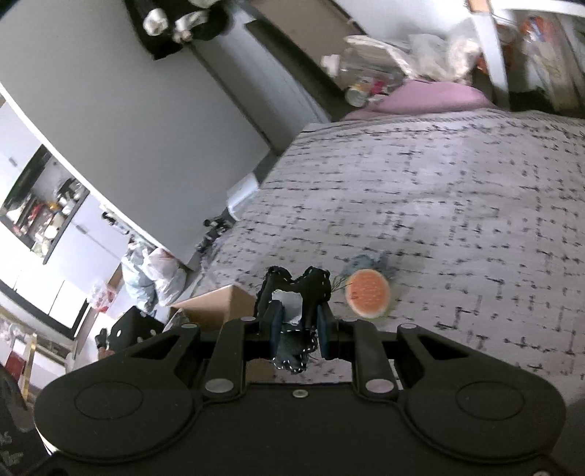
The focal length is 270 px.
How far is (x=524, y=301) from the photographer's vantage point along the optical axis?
20.0cm

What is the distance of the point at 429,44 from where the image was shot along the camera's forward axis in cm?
51.7

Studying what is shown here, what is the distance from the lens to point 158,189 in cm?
124.0

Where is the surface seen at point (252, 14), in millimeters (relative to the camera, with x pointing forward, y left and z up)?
(548, 132, 620)

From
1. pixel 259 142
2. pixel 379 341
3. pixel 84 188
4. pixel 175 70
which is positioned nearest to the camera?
pixel 379 341

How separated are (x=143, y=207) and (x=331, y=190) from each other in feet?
3.643

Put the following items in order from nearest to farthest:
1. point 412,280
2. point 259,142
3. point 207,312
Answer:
point 412,280
point 207,312
point 259,142

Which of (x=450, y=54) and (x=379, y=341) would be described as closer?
(x=379, y=341)

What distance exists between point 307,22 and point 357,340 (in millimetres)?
894

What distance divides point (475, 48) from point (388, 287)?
0.554m

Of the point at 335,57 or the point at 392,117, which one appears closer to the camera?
the point at 392,117

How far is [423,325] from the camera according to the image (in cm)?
25.4

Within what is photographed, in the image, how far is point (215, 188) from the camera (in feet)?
4.839

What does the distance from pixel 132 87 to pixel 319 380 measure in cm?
144.4

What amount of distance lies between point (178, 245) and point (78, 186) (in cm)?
152.0

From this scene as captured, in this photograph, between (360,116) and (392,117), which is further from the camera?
(360,116)

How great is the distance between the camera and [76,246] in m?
1.793

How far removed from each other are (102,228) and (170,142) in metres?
1.347

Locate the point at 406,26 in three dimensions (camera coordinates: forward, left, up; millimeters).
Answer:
(644, -351, 709)

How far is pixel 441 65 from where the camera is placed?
487mm

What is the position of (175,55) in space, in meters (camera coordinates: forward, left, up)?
(1.109, 0.674, 1.004)

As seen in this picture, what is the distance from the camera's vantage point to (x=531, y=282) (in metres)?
0.205

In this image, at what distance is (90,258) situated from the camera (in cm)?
190.2
